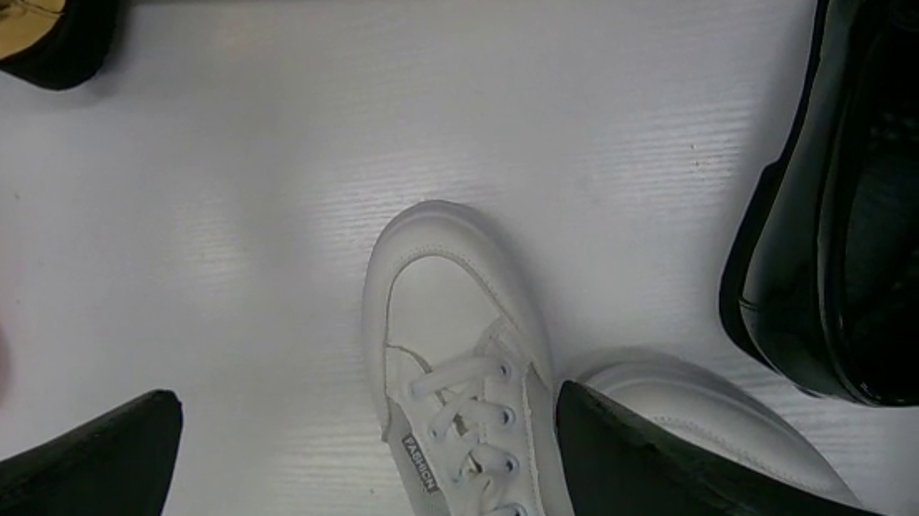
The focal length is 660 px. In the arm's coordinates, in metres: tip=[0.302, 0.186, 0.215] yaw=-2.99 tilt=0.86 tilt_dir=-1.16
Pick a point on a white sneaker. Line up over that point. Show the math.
White sneaker: pixel (458, 363)
Where the gripper would land: (470, 347)
Error right in the image ≈ -0.004 m
Error up in the image ≈ -0.006 m
Image right, in the arm's axes = (cos(yaw), sin(yaw)) = (cos(-2.99), sin(-2.99)) = (-0.989, -0.151)
Image up, in the arm's axes = (-sin(yaw), cos(yaw)) = (0.151, -0.989)
Move = error right × image right + error up × image up = -0.004 × (-0.989, -0.151) + (-0.006) × (0.151, -0.989) = (0.003, 0.007) m
New position = tip + move = (0.302, 0.186) + (0.003, 0.007) = (0.305, 0.193) m
Length of the move = √(0.003² + 0.007²) = 0.008 m
Already lined up (within 0.02 m)? 0.008 < 0.02, so yes
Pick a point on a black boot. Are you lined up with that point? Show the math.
Black boot: pixel (821, 278)
Where the gripper would land: (470, 347)
Error right in the image ≈ 0.120 m
Error up in the image ≈ 0.027 m
Image right, in the arm's axes = (cos(yaw), sin(yaw)) = (cos(-2.99), sin(-2.99)) = (-0.989, -0.151)
Image up, in the arm's axes = (-sin(yaw), cos(yaw)) = (0.151, -0.989)
Move = error right × image right + error up × image up = 0.120 × (-0.989, -0.151) + 0.027 × (0.151, -0.989) = (-0.115, -0.045) m
New position = tip + move = (0.302, 0.186) + (-0.115, -0.045) = (0.187, 0.141) m
Length of the move = √((-0.115)² + (-0.045)²) = 0.123 m
Lined up (within 0.02 m)? 0.123 ≥ 0.02, so no
